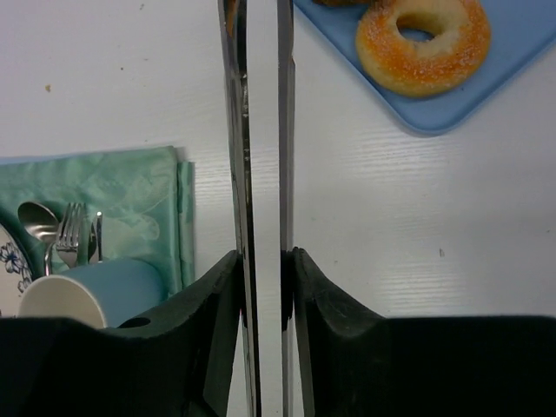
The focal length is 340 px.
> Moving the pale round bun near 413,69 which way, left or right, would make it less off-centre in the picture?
Left.
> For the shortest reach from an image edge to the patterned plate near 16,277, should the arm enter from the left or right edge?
Left.
